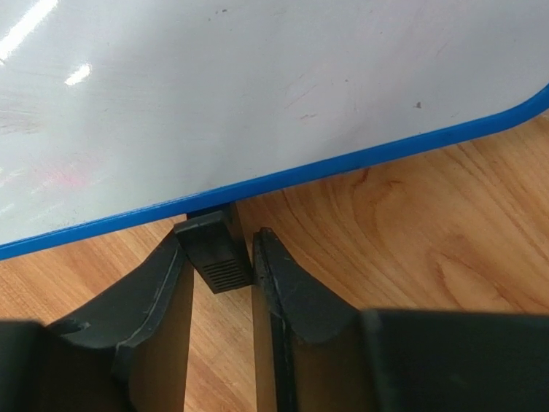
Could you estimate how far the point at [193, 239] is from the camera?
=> 131 mm
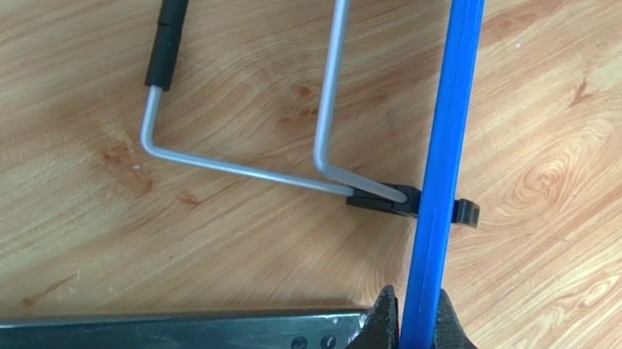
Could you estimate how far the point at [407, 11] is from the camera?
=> 324 mm
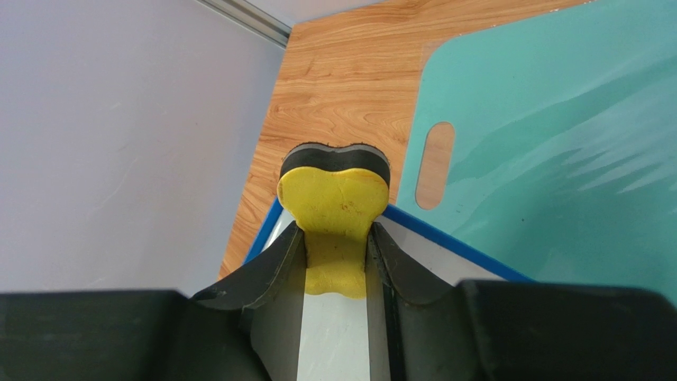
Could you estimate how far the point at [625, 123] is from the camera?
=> 216 mm
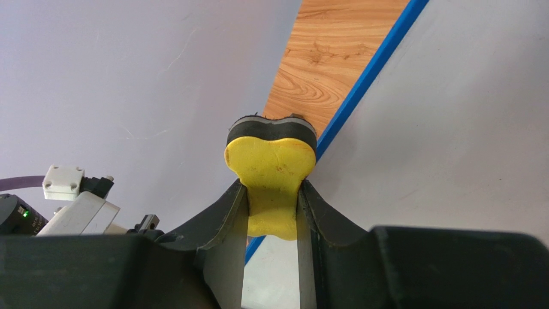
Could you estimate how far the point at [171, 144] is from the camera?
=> 579 mm
